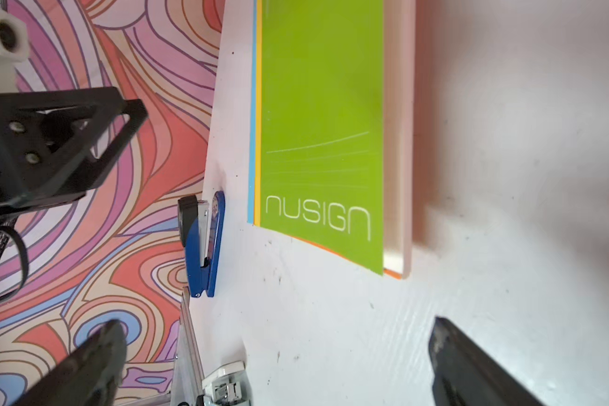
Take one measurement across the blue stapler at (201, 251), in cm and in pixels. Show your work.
True span ≈ 13.2 cm
Endpoints: (201, 201), (201, 293)
Apparent span = 293 - 201 = 92 px
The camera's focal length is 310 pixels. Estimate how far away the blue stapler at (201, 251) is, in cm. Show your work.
Depth = focal length · true span / apparent span = 310 · 13.2 / 92 = 44.5 cm
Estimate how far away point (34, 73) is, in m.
0.462
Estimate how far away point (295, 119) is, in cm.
21.5
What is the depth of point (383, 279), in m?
0.176
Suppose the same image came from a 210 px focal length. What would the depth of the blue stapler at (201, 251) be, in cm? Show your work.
Depth = focal length · true span / apparent span = 210 · 13.2 / 92 = 30.1 cm
